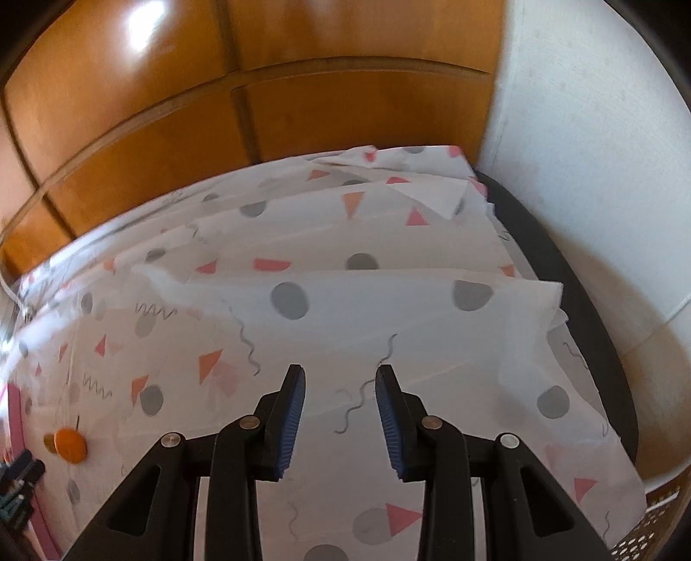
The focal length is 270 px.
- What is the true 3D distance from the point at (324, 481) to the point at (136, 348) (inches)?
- About 8.8 inches
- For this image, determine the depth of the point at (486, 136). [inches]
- About 13.9 inches
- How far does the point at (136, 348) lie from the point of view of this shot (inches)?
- About 8.4 inches
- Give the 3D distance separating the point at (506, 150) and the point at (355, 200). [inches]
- About 12.2 inches
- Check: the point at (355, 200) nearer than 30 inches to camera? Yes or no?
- Yes
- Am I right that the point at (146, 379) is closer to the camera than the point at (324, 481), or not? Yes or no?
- No
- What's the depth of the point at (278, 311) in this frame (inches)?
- About 8.2 inches
